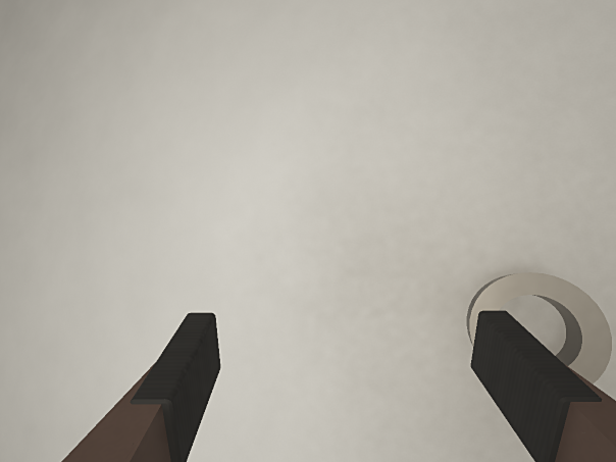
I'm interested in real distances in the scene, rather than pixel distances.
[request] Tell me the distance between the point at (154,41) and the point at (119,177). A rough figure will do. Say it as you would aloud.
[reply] Twelve centimetres
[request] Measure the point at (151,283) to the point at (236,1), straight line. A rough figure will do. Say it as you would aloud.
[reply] Twenty-three centimetres
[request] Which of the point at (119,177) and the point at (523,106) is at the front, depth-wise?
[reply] The point at (523,106)
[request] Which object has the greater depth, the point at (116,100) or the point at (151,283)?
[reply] The point at (116,100)
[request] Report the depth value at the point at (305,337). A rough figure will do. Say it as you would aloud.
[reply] Twenty centimetres
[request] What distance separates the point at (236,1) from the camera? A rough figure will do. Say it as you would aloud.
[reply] Twenty-six centimetres
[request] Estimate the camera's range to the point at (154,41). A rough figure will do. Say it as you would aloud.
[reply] Twenty-nine centimetres
